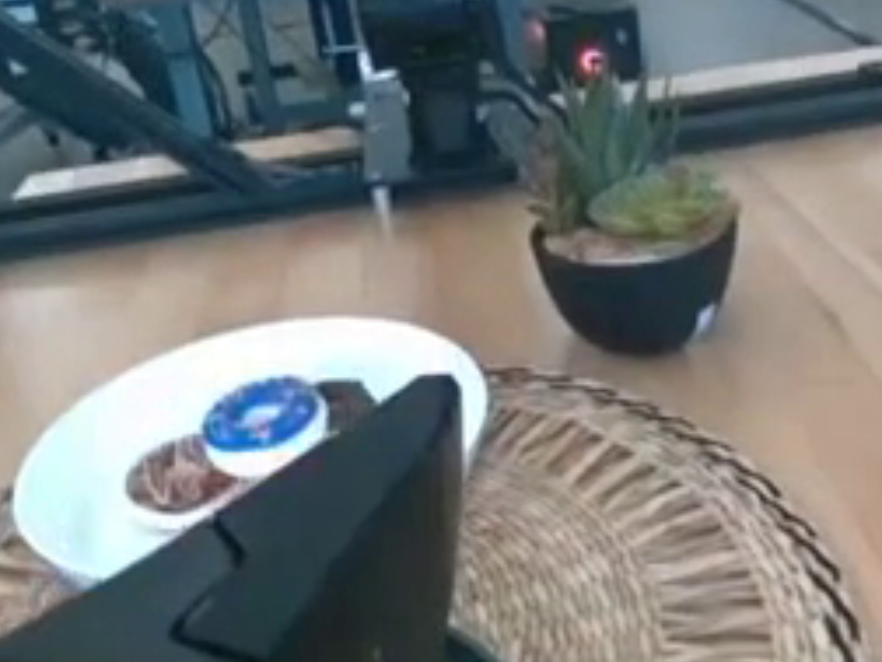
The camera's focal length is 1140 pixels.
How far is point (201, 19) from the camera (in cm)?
218.1
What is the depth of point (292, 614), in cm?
6.5
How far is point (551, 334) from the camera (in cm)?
59.5
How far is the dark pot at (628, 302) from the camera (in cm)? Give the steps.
True size ≈ 8.5 cm
Opposite edges: (552, 293), (727, 287)
Apparent size = √((727 - 552)² + (293 - 287)²) = 175 px
Depth = focal length · true size / apparent size = 1140 · 8.5 / 175 = 55.4 cm
